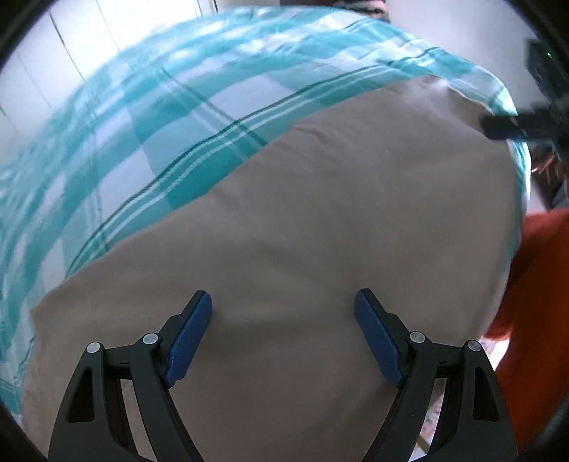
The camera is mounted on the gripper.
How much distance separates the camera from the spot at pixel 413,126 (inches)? 7.0 in from the camera.
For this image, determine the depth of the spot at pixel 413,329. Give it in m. Roughly 0.097 m.
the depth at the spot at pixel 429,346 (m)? Approximately 0.061 m.
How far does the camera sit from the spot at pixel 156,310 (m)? The depth is 0.129 m.
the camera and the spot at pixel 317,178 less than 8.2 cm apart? no
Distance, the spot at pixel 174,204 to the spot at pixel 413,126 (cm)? Somewhere around 25.0 cm.
